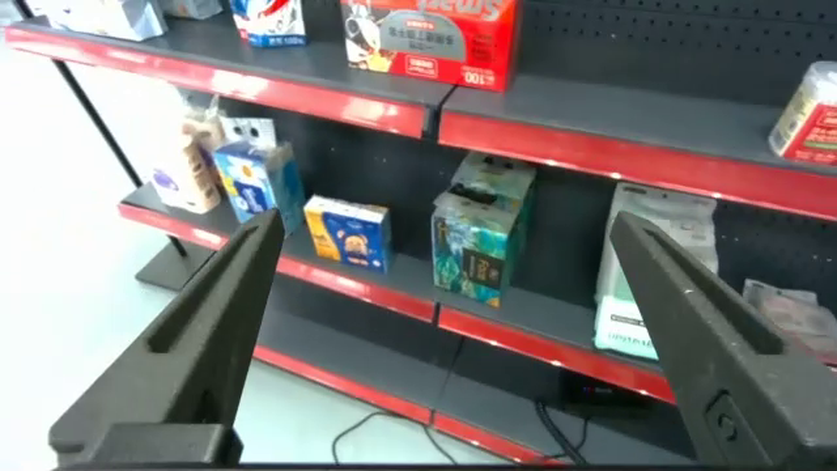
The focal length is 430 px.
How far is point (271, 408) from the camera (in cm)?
114.4
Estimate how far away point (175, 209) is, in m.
0.969
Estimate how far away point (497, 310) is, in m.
0.787
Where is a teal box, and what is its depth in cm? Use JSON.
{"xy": [256, 169], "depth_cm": 80.6}
